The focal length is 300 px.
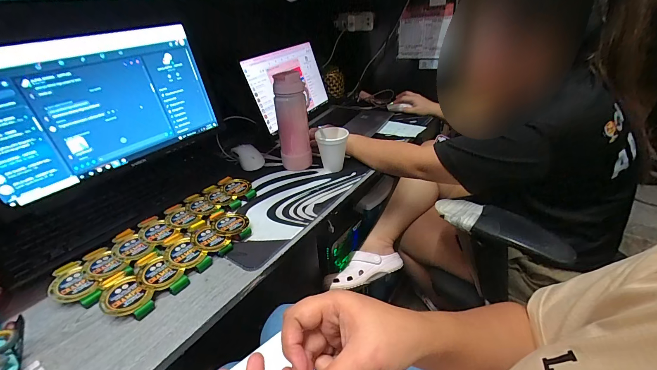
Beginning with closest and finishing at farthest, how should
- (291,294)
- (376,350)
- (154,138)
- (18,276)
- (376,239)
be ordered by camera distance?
(376,350)
(18,276)
(154,138)
(291,294)
(376,239)

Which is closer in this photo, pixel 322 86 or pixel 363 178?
pixel 363 178

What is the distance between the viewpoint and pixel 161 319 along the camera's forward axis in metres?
0.410

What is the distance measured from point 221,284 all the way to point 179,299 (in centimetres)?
6.0

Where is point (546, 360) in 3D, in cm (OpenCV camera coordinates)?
(17.3, 13.9, 23.6)

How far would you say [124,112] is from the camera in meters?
0.610

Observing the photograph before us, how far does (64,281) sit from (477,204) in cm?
75.0

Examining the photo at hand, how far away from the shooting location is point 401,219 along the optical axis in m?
0.857

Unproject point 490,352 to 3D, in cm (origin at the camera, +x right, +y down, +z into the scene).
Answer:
(15.5, 16.1, 28.6)

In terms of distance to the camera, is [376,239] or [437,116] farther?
[437,116]

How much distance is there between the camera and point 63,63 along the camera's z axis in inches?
21.01

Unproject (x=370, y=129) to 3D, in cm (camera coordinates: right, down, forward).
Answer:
(12.7, -16.9, 91.0)

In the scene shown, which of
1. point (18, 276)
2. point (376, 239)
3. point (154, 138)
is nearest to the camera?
point (18, 276)

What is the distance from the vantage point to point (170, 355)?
36.9 centimetres

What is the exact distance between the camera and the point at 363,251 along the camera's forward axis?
803mm

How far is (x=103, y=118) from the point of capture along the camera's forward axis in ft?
1.919

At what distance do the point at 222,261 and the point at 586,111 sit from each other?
0.677 m

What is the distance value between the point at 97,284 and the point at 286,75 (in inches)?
19.84

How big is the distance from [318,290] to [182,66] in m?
0.636

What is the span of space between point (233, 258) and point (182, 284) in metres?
0.082

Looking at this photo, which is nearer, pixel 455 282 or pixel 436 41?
pixel 455 282

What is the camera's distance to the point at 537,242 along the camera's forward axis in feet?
1.703

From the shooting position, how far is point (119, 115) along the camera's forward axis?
0.603m
